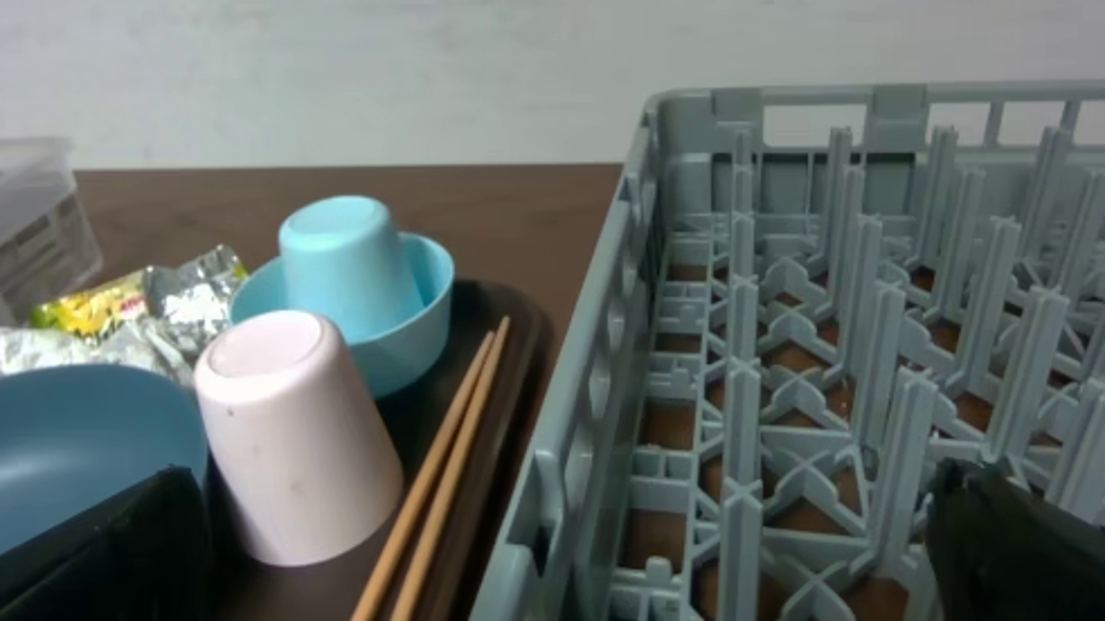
**Question:** Determine the physical width of the white cup at pixel column 300, row 444. Report lengths in millimetres.
**Answer:** 62

**Question:** How long is the white cup at pixel column 300, row 444 in reality in millimetres?
**Answer:** 100

**Question:** How far into the scene is the white cup at pixel column 300, row 444, counting from the camera in millimetres?
**Answer:** 270

